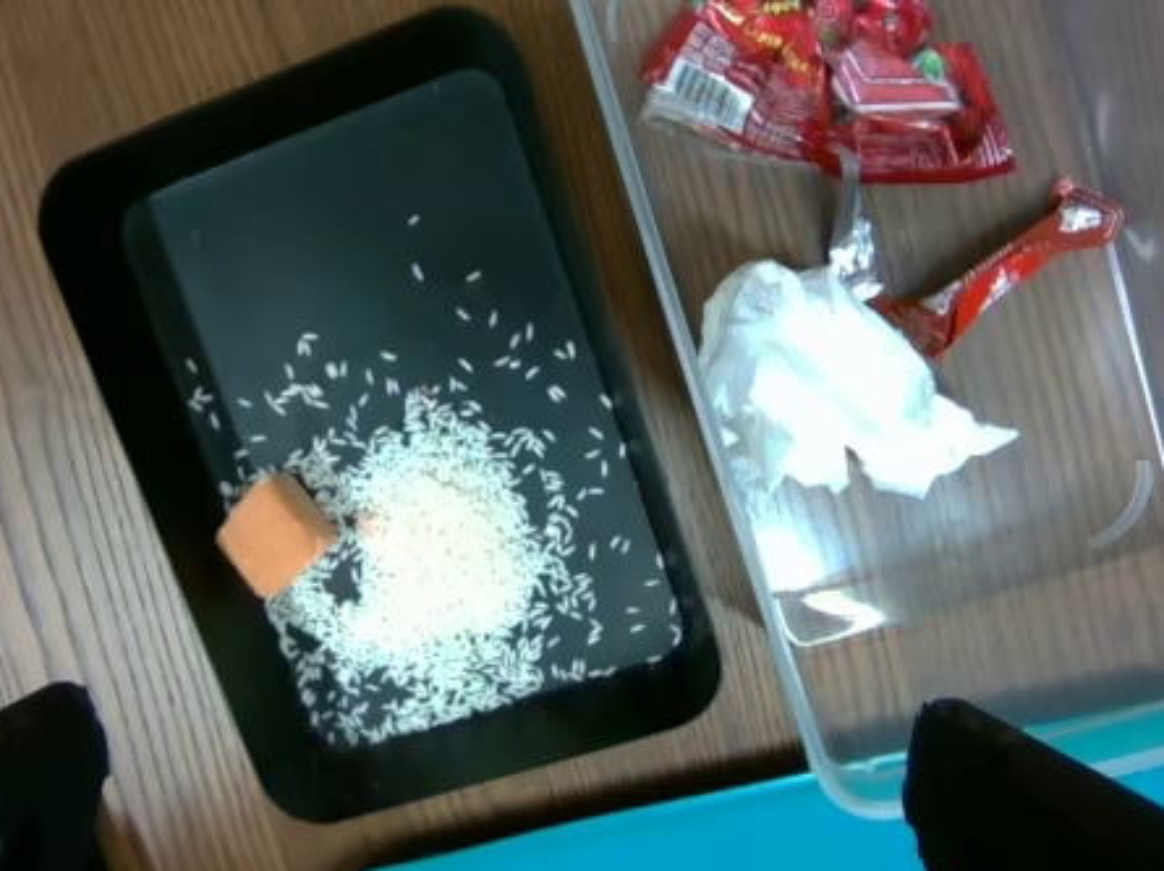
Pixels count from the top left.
the black tray at [181, 333] range from camera: 35 cm
the red wrapper at [799, 19] range from camera: 29 cm
estimated width of the black tray at [181, 333]: 19 cm
longest extent of the black tray at [181, 333]: 28 cm
